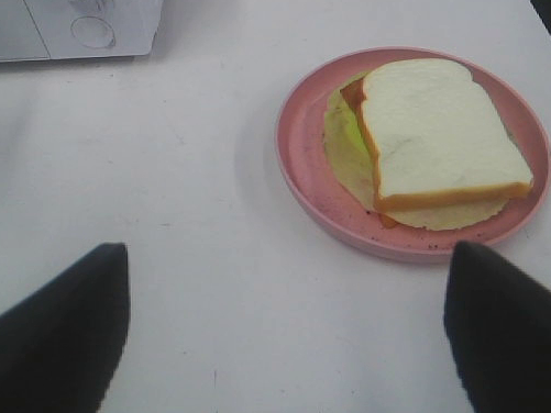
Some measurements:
Hey, quick one: is the round button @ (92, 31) or the white sliced-bread sandwich the smaller object in real life?
Answer: round button
For the round button to end up at the white sliced-bread sandwich, does it shift right or left?
Answer: right
In the picture, is the pink plate @ (315, 187) further left or further right than the round button?
Answer: right
Which way, up or down in the image, would the pink plate @ (315, 187) have to slide to end up at the round button?
Answer: up
To get the round button to the white sliced-bread sandwich, which way does it have to go in the frame: down or up?
Answer: down
